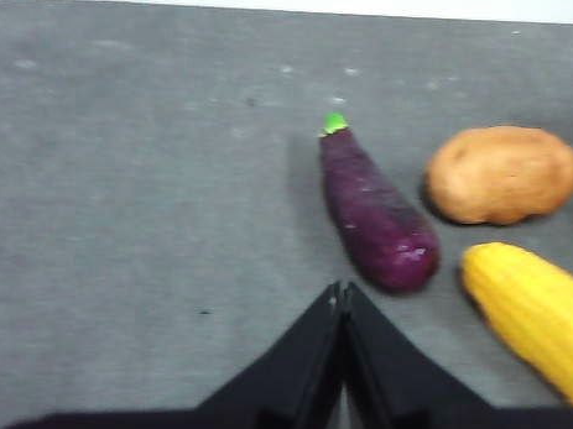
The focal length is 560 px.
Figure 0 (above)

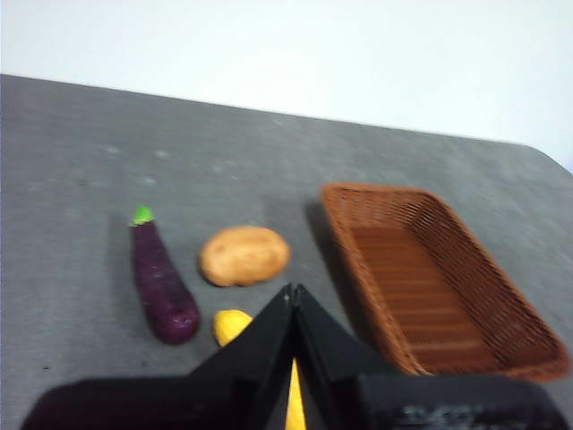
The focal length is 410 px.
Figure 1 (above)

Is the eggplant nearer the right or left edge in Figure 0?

right

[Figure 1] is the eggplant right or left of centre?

left

